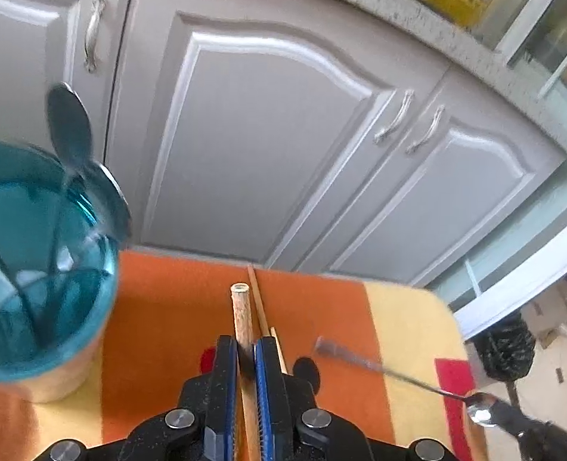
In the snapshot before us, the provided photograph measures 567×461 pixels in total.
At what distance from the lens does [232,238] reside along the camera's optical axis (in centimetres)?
75.1

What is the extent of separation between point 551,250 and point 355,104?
23.85 inches

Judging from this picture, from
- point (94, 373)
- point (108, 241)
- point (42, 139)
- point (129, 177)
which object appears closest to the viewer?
point (108, 241)

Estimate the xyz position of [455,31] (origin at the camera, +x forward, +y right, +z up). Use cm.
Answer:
(40.9, 23.9, 27.2)

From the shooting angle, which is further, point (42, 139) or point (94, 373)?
point (42, 139)

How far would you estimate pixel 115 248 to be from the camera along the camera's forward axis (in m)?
0.17

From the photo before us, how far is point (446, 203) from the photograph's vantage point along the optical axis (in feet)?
2.44

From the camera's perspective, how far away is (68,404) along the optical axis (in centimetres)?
20.5

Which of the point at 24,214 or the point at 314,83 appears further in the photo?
the point at 314,83

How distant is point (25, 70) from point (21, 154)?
352 mm

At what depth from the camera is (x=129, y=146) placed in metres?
0.53

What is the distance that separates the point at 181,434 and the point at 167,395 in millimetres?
201

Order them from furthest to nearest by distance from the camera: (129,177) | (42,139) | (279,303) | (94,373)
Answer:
(129,177), (42,139), (279,303), (94,373)

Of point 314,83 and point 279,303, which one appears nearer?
point 279,303

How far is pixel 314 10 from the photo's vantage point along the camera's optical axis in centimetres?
40.1

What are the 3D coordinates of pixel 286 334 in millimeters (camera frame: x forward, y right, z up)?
(321, 4, -93)

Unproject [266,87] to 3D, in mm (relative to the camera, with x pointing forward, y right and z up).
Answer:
(487, -20, 199)

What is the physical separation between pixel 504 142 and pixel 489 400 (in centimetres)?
53.2

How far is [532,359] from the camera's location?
2.973 ft

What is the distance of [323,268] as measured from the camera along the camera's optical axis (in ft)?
2.93

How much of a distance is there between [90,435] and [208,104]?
0.44 metres

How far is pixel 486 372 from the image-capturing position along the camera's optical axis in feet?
2.81

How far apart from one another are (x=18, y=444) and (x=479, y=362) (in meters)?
1.04
